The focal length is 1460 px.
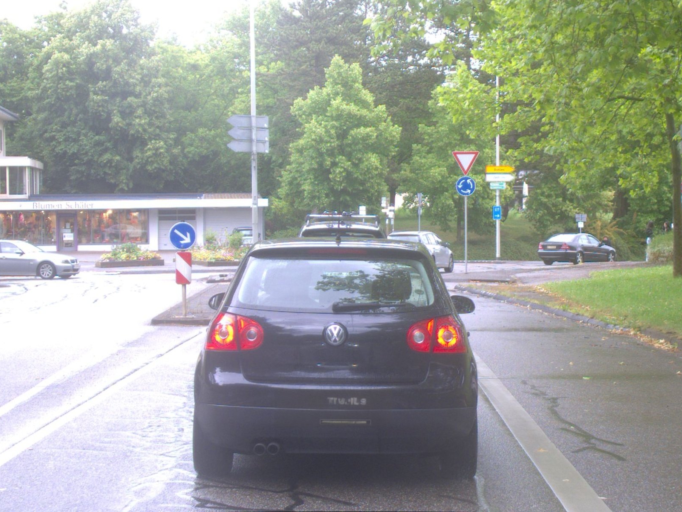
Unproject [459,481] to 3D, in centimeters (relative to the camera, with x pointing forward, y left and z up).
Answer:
(836, -68, -128)

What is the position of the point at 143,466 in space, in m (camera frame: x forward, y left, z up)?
(9.40, 1.27, -1.35)

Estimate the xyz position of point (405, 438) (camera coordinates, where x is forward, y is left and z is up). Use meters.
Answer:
(8.13, -0.36, -1.01)

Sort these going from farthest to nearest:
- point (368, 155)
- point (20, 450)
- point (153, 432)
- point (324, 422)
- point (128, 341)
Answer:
point (368, 155) > point (128, 341) > point (153, 432) > point (20, 450) > point (324, 422)

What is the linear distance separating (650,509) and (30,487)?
3.62 m

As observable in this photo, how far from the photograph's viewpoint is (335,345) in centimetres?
818

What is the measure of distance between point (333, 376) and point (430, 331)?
599mm

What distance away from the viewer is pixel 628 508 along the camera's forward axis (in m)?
8.32

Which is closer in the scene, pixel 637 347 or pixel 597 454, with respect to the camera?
pixel 597 454

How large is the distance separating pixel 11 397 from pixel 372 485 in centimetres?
542

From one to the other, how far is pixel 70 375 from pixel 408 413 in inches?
302

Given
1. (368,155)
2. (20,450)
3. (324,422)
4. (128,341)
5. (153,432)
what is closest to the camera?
(324,422)

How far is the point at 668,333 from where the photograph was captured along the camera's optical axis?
20.8 meters

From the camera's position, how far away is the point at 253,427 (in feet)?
27.1

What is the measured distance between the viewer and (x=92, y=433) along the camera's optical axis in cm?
1098

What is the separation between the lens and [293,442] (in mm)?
8171

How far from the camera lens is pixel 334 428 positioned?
8117mm

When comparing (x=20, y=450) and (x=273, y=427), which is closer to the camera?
(x=273, y=427)

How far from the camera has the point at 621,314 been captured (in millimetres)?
24571

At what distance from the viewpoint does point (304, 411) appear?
8.16 m

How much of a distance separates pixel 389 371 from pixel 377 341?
0.19 m

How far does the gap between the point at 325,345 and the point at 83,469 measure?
2091mm

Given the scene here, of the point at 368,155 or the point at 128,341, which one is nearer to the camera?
the point at 128,341
